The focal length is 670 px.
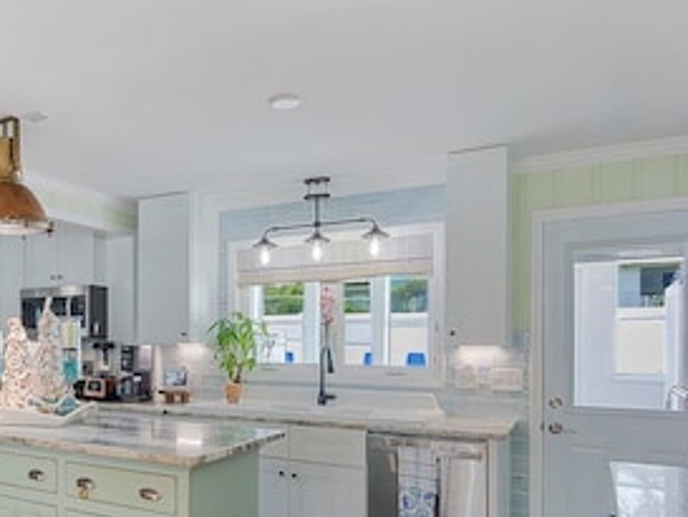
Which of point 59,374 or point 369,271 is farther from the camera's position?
point 369,271

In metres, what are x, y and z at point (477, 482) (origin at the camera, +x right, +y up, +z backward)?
(0.66, -1.19, -3.64)

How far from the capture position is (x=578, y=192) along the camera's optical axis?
429cm

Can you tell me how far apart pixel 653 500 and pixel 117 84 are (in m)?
2.48

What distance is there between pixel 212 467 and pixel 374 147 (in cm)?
225

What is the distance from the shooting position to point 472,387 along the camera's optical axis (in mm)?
4276

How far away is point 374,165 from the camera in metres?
4.44

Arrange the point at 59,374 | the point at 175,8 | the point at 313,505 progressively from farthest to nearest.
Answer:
the point at 313,505
the point at 59,374
the point at 175,8

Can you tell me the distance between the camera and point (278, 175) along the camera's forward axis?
457 centimetres

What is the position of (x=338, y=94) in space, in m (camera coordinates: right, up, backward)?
(-0.06, 0.71, -3.18)

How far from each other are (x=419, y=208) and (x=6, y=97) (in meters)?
2.60

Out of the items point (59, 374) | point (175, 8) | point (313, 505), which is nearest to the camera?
point (175, 8)

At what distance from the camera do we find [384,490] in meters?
3.77

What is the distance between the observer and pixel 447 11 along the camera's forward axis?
2484mm

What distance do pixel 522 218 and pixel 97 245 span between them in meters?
3.07

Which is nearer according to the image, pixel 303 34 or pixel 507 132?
pixel 303 34

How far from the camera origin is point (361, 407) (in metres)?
4.36

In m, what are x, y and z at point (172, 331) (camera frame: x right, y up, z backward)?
(-1.26, -0.53, -4.71)

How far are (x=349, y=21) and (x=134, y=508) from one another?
1.89 metres

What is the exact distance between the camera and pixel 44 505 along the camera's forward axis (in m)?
2.44

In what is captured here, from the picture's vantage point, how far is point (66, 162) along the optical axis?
13.0 feet

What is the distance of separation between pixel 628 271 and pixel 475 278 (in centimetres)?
80
